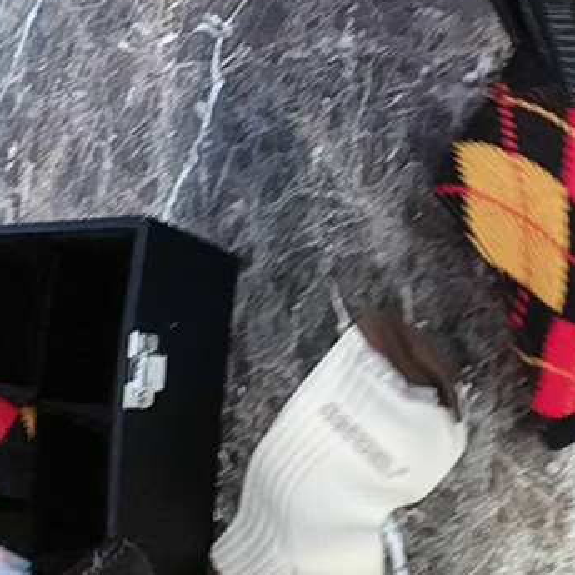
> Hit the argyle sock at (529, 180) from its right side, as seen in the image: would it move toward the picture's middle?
yes
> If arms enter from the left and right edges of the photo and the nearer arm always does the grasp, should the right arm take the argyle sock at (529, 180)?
yes
